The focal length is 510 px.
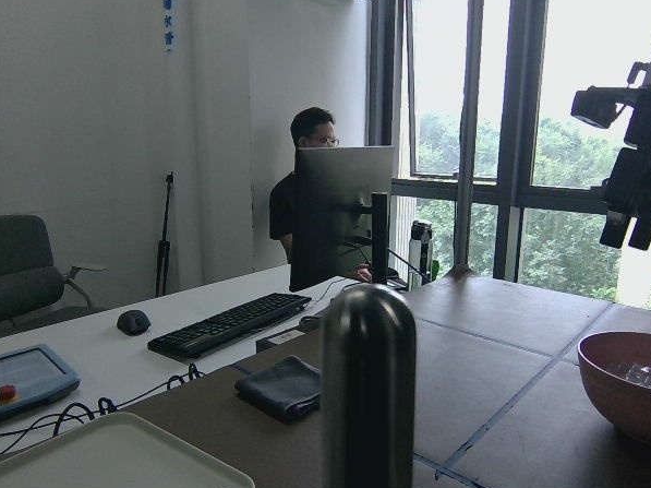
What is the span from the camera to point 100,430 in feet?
2.14

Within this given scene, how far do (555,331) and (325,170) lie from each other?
0.60 meters

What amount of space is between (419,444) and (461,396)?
150 millimetres

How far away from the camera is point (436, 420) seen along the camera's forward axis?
0.69 meters

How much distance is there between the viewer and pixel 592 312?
43.87 inches

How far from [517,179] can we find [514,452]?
2348 mm

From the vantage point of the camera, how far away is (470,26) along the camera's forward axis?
128.3cm

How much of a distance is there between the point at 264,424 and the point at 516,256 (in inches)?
96.91

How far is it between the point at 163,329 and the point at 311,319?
0.39 metres

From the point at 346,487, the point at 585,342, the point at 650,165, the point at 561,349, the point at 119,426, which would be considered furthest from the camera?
the point at 561,349

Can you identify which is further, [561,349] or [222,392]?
[561,349]

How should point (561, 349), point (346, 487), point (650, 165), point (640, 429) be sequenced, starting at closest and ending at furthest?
1. point (346, 487)
2. point (650, 165)
3. point (640, 429)
4. point (561, 349)

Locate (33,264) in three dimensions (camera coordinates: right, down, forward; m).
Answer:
(-1.358, 0.097, 2.358)

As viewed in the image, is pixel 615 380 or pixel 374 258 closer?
pixel 615 380

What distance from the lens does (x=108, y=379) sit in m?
1.03

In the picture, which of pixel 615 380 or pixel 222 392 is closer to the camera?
pixel 615 380

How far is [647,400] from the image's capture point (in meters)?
0.58

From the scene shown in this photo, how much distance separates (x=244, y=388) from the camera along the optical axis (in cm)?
74.5

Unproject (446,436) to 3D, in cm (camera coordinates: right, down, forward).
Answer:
(15.7, 24.8, 65.2)

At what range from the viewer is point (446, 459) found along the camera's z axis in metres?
0.61

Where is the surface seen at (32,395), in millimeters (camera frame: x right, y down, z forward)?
(-526, 272, 905)

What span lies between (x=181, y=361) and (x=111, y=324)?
327 mm

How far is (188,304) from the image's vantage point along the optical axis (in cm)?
149.0
